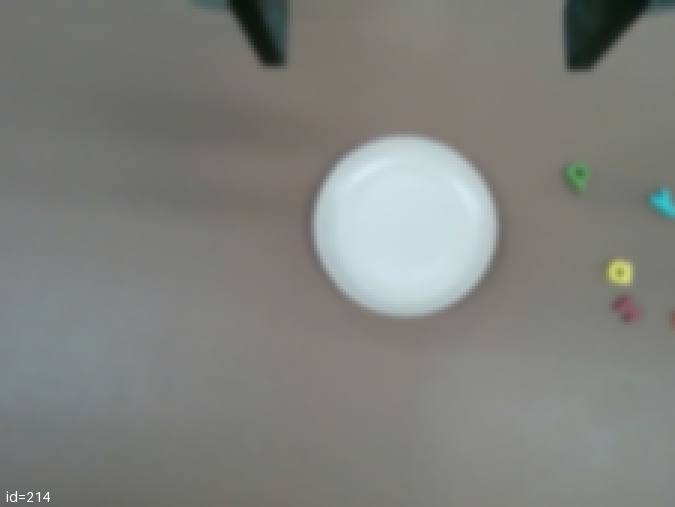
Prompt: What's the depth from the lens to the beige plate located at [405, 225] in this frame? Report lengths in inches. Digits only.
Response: 21.1

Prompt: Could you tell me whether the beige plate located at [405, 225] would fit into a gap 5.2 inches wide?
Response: no

